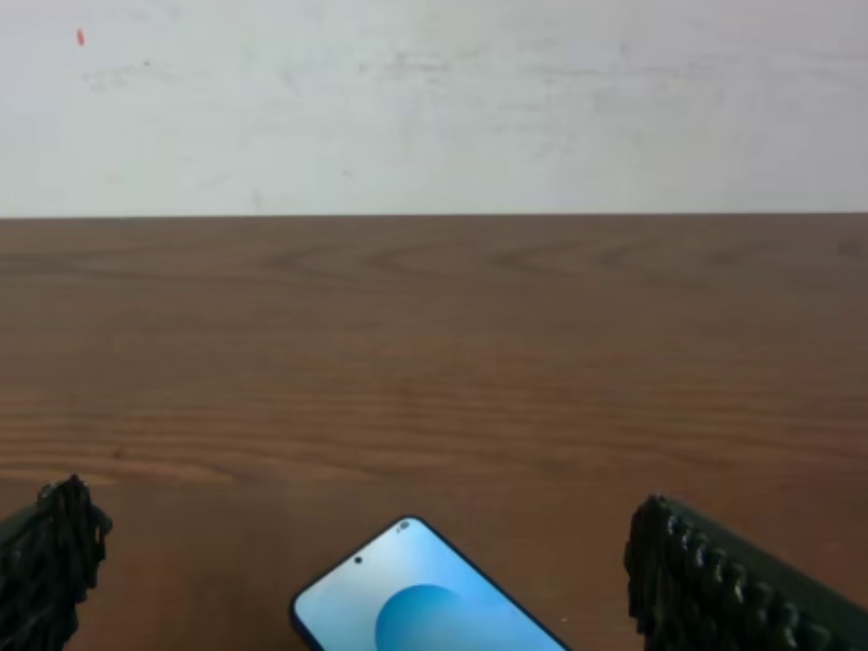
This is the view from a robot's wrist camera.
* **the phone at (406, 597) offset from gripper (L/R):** Right 2 centimeters.
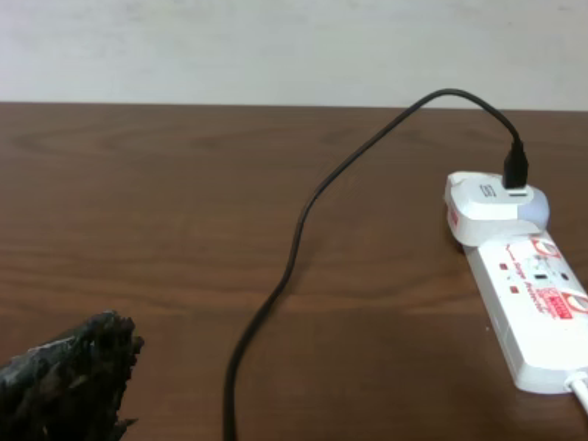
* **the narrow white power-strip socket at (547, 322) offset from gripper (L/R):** Right 11 centimeters.
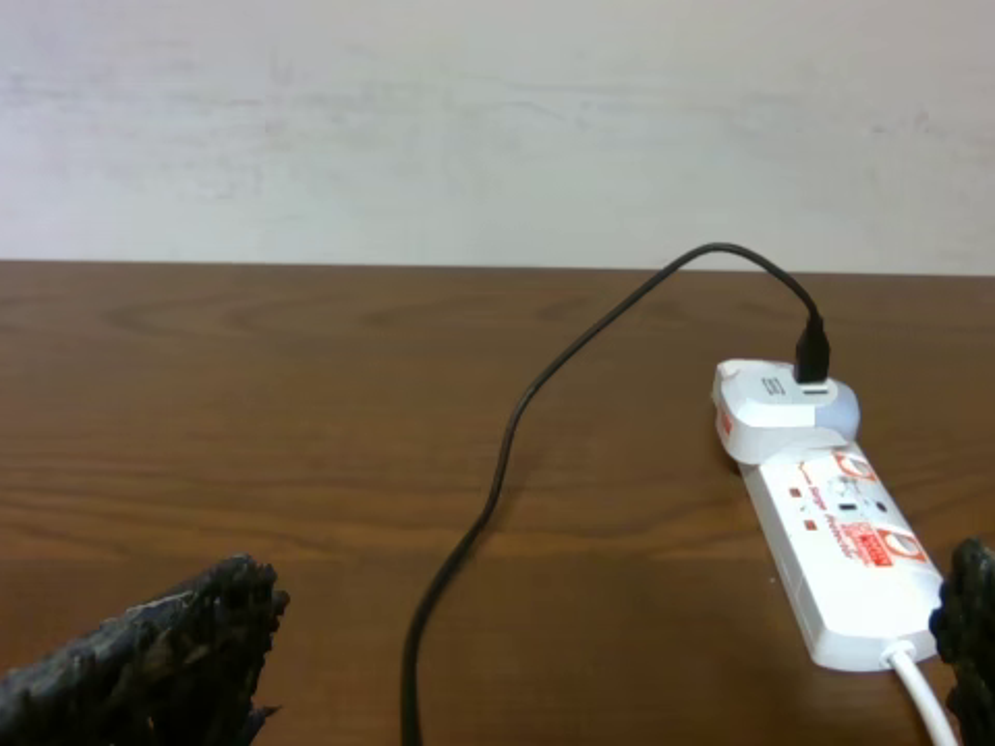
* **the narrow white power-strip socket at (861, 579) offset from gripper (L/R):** Right 11 centimeters.
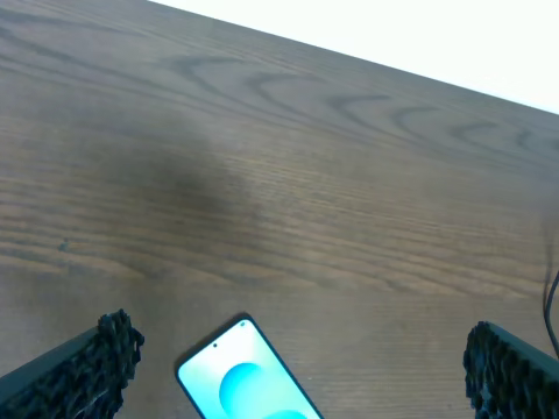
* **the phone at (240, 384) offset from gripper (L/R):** Left 5 centimeters.
